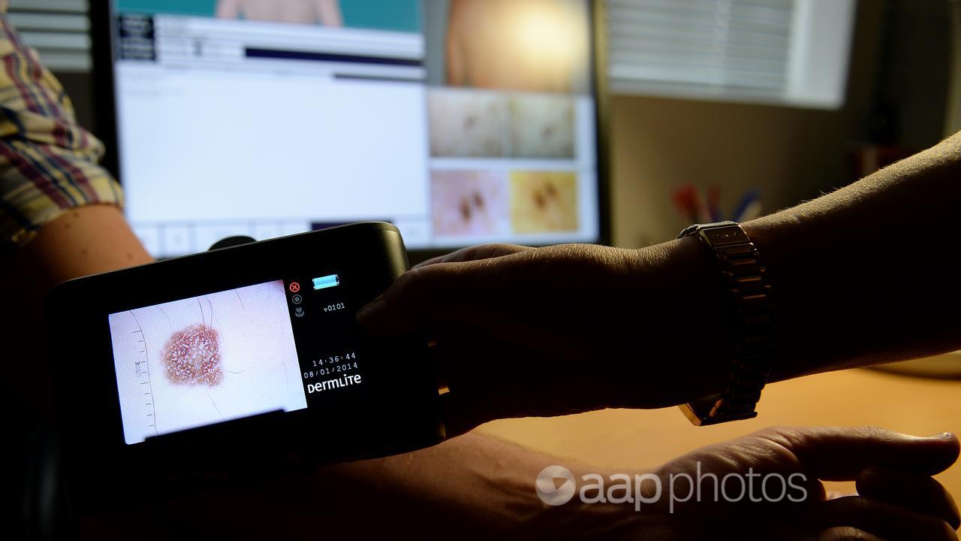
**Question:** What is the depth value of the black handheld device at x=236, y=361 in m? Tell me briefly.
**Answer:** 0.250 meters, roughly.

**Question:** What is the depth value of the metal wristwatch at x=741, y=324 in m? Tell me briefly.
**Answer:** 0.235 meters, roughly.

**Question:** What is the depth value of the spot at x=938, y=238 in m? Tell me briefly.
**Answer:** 0.236 meters, roughly.

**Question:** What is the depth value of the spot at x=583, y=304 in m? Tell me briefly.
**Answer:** 0.236 meters, roughly.

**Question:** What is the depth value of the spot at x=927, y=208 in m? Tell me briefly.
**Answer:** 0.239 meters, roughly.

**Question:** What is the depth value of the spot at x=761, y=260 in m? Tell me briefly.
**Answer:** 0.246 meters, roughly.

